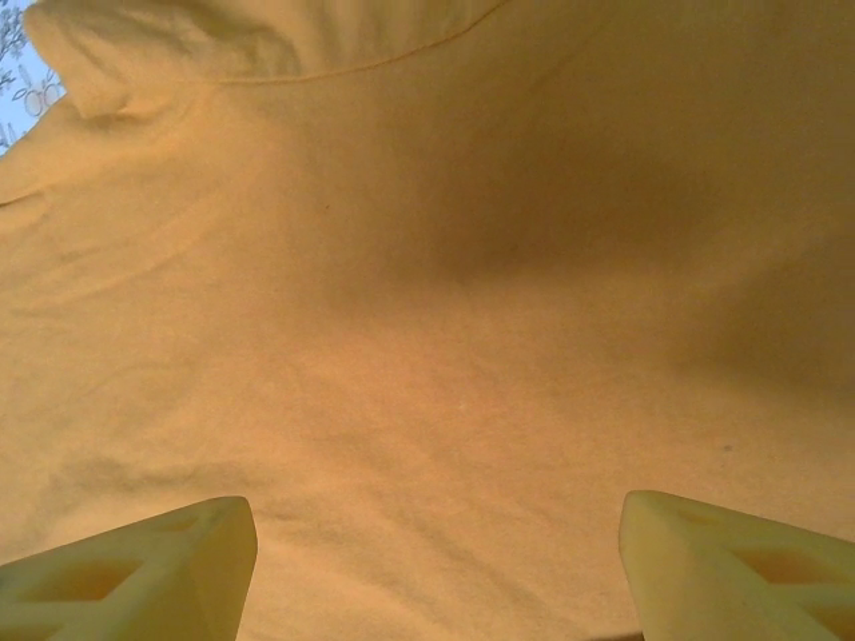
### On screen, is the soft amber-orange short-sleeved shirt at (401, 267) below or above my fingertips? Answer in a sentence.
In the photo, the soft amber-orange short-sleeved shirt at (401, 267) is above the fingertips.

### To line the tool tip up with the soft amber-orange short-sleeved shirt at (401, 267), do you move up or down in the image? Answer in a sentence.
In image space, the end effector points at the soft amber-orange short-sleeved shirt at (401, 267) after moving up.

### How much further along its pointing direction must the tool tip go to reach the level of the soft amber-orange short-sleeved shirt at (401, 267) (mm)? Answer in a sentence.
Projected onto the approach axis, the distance from the fingertips to the soft amber-orange short-sleeved shirt at (401, 267) comes to 69 mm.

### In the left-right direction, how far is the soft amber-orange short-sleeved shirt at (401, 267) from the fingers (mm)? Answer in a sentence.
Measured left/right from the fingertips, the soft amber-orange short-sleeved shirt at (401, 267) sits 9 mm left.

